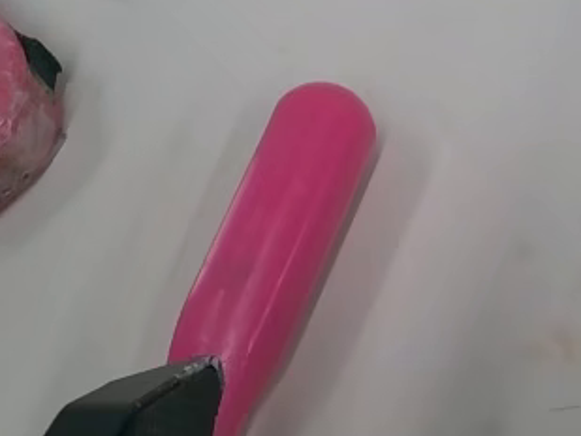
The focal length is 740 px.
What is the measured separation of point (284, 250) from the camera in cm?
14.3

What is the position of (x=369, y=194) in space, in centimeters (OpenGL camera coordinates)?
(1.7, 0.5, -15.9)

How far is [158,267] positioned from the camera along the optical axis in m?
0.167

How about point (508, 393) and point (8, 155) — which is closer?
point (508, 393)

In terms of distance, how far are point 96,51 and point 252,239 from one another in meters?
0.079

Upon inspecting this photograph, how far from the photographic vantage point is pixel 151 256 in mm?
168

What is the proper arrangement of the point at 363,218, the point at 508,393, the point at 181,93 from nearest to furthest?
the point at 508,393 → the point at 363,218 → the point at 181,93

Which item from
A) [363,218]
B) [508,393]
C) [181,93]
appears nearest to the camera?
[508,393]

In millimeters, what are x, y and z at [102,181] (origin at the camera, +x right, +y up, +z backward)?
(-42, 8, -180)

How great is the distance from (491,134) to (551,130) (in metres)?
0.013

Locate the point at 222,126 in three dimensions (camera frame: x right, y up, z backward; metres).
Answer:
(-0.015, 0.021, -0.178)

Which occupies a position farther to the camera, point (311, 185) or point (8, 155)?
point (8, 155)

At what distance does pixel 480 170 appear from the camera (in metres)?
0.157

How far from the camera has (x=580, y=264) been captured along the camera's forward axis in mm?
143

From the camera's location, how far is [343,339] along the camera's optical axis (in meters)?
0.148

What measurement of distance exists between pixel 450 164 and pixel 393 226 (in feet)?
0.061

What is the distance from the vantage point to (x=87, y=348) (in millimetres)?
163

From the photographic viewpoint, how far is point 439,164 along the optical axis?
0.159m

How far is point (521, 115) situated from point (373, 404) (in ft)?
0.233

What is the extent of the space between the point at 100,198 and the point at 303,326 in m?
0.060

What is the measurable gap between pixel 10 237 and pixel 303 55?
7.9cm

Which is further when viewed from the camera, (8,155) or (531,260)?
(8,155)

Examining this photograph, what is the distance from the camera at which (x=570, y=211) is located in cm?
14.8
